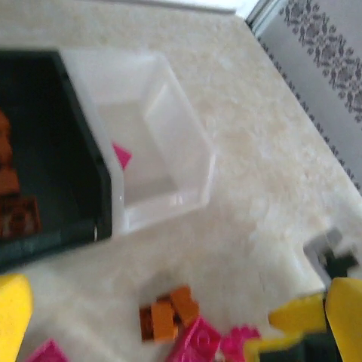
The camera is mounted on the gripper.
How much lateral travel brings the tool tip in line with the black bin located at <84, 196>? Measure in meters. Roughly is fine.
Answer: Left 0.09 meters.
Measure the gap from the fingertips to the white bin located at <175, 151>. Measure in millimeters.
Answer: 272 millimeters.
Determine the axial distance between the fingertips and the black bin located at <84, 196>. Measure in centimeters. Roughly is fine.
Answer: 17 centimeters.
